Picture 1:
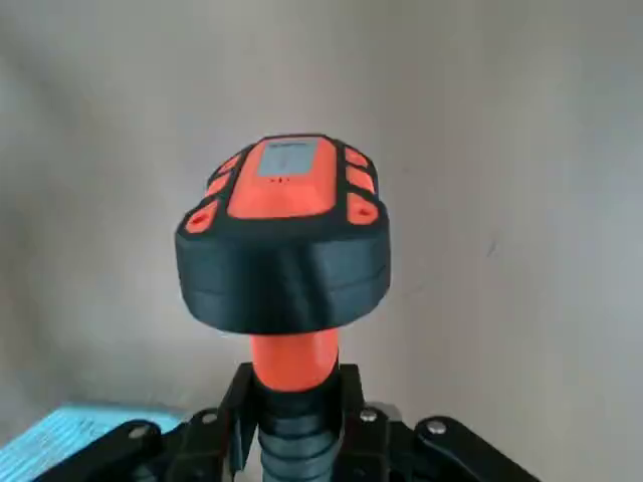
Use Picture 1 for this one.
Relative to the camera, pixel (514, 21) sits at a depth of 0.263 metres.
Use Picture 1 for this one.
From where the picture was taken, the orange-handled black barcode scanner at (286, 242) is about 0.102 metres away.
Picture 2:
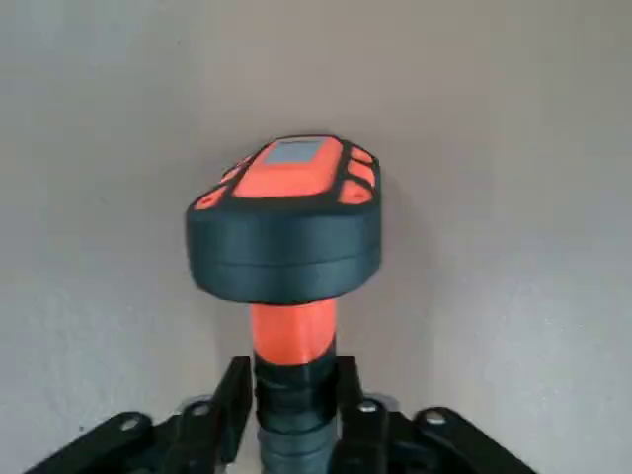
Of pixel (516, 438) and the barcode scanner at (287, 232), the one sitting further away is pixel (516, 438).
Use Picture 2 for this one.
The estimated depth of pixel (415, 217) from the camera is 0.190 metres.
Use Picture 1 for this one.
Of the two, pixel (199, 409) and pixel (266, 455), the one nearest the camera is pixel (266, 455).
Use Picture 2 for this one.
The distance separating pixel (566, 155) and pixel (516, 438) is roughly 0.145 metres.
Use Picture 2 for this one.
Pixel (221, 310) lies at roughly 0.202 metres from the camera.
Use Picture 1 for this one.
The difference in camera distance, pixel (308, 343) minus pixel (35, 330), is -0.458 metres.
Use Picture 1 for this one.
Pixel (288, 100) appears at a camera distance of 0.334 metres.
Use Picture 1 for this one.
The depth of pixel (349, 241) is 0.104 metres.
